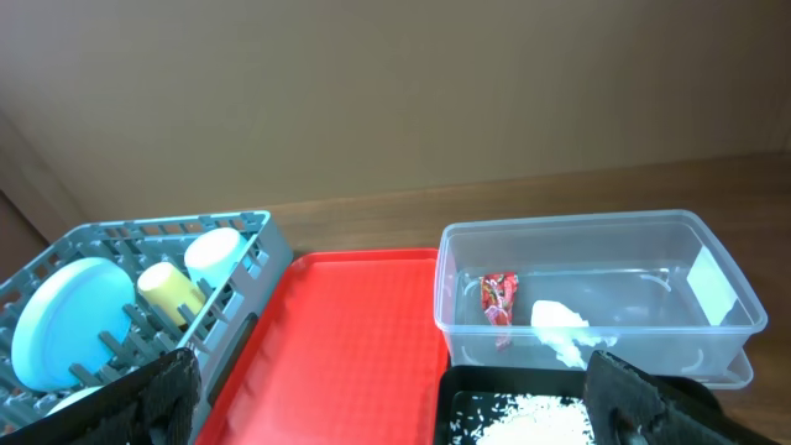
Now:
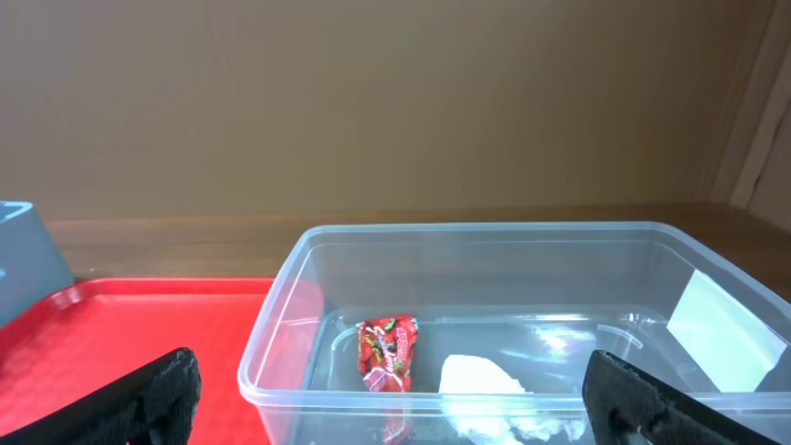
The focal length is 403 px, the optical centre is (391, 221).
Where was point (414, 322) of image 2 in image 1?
[516, 277]
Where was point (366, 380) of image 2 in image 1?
[486, 313]
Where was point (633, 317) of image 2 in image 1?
[666, 269]
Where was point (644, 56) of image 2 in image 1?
[711, 38]
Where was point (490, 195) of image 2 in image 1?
[571, 163]
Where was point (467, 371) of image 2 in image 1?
[548, 310]
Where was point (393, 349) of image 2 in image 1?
[502, 294]
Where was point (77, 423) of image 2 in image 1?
on the gripper
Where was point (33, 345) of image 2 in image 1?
[292, 295]
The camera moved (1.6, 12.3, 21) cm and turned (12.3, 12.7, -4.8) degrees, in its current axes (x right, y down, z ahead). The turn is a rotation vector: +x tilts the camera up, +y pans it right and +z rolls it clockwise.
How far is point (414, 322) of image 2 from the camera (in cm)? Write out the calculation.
Match in image 1: (516, 277)
Lens distortion: small
Corrected for the turn = (516, 277) rotated by (-12.3, -12.7, 4.8) degrees = (418, 372)
Parallax in y = 372 - 322 = 50 px
Pixels from centre = 372 - 221 = 151 px
Depth = (focal length * move down - pixels from centre * move ahead) / parallax = (403 * 12.3 - 151 * 21) / 50 = (4956.9 - 3171) / 50 = 1785.9 / 50 = 35.7 cm
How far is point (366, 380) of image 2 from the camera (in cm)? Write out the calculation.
Match in image 1: (486, 313)
Lens distortion: small
Corrected for the turn = (486, 313) rotated by (-12.3, -12.7, 4.8) degrees = (386, 411)
Parallax in y = 411 - 380 = 31 px
Pixels from centre = 411 - 221 = 190 px
Depth = (focal length * move down - pixels from centre * move ahead) / parallax = (403 * 12.3 - 190 * 21) / 31 = (4956.9 - 3990) / 31 = 966.9 / 31 = 31.2 cm
